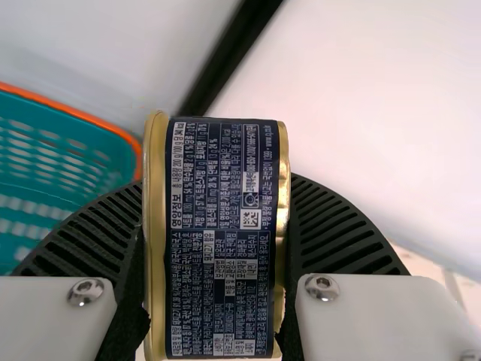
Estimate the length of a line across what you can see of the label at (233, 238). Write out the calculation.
True span ≈ 3.5 cm
Opposite edges: (166, 238), (274, 238)
Span in the image = 274 − 166 = 108 px
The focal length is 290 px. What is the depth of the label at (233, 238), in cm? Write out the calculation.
Depth = focal length × true span / span in the image = 290 × 3.5 / 108 = 9.4 cm
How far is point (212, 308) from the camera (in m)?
0.098
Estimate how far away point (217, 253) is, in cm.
9.6
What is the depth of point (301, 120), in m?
0.471
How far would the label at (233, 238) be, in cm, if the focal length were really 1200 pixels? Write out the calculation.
Depth = focal length × true span / span in the image = 1200 × 3.5 / 108 = 38.9 cm
